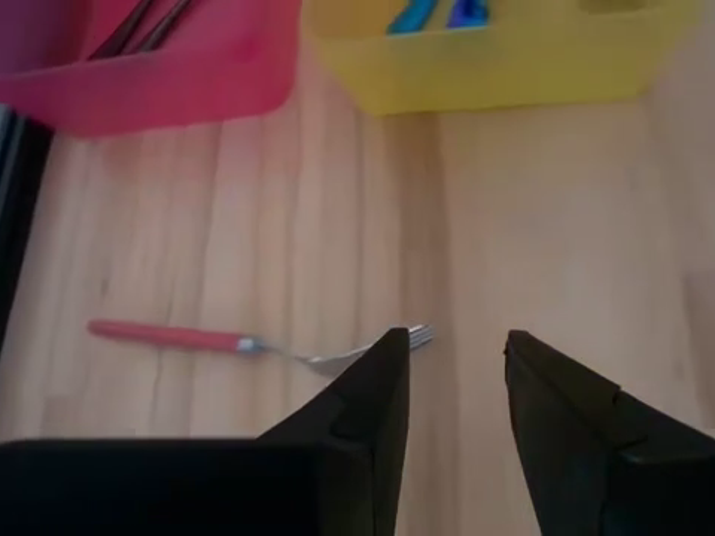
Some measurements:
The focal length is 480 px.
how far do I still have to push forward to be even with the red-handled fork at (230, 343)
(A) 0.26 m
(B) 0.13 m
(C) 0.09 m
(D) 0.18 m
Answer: (B)
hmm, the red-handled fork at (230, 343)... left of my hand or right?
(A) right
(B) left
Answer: (B)
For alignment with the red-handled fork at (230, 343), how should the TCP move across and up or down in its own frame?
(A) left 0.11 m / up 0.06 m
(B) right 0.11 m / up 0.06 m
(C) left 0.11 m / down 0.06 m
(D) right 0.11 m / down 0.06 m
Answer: (C)
